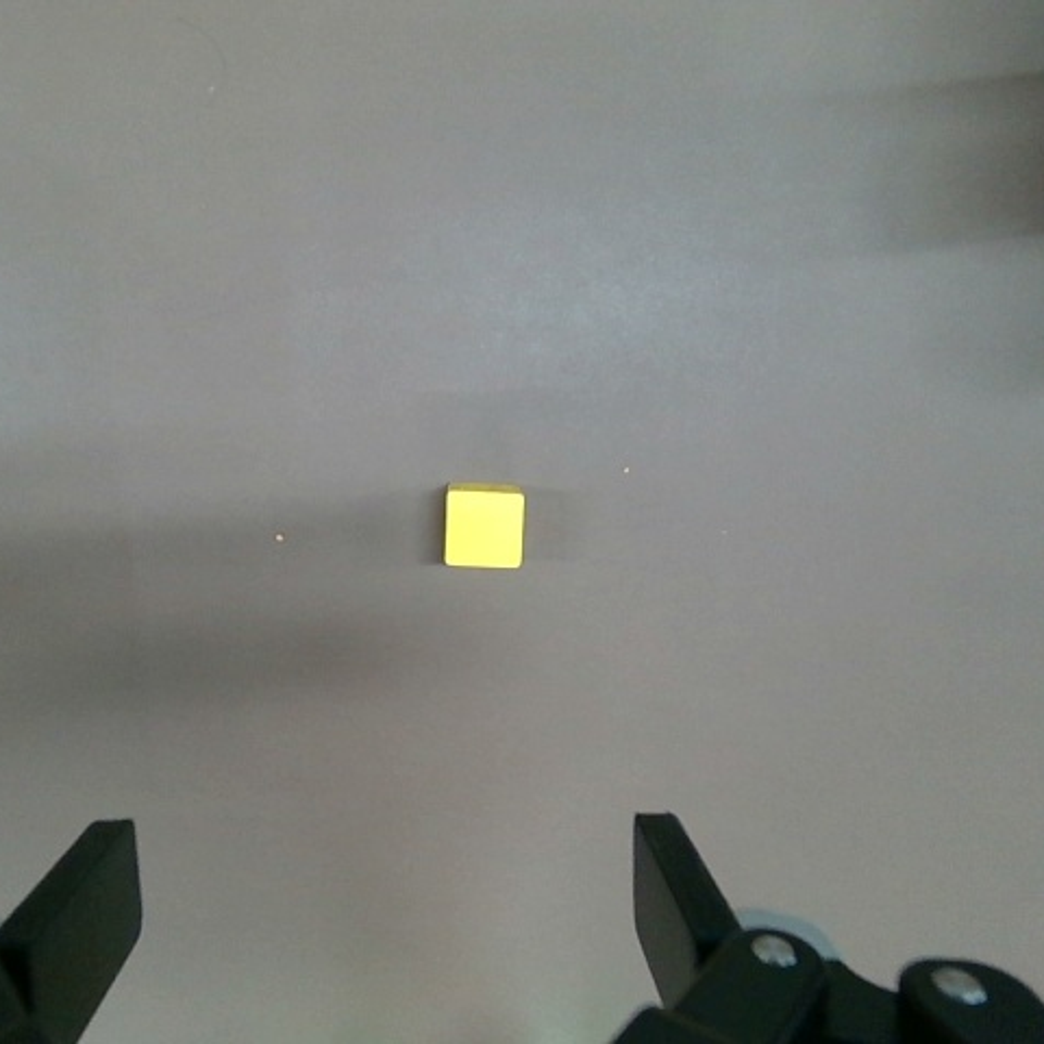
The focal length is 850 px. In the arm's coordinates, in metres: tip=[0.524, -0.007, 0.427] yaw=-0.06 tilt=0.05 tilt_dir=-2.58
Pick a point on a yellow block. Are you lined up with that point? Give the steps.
Yellow block: at (483, 516)
Where the gripper would land: (445, 530)
Offset right in the picture ≈ 0.025 m
Offset up in the picture ≈ 0.010 m
Picture right, in the arm's axes = (cos(yaw), sin(yaw)) = (cos(-0.06), sin(-0.06)) = (0.998, -0.060)
Picture up, in the arm's axes = (-sin(yaw), cos(yaw)) = (0.060, 0.998)
Move = offset right × picture right + offset up × picture up = 0.025 × (0.998, -0.060) + 0.010 × (0.060, 0.998) = (0.026, 0.008) m
Goal = tip + move = (0.524, -0.007) + (0.026, 0.008) = (0.550, 0.001) m
Length of the move = √(0.026² + 0.008²) = 0.027 m
Lined up (within 0.02 m)? 0.027 ≥ 0.02, so no
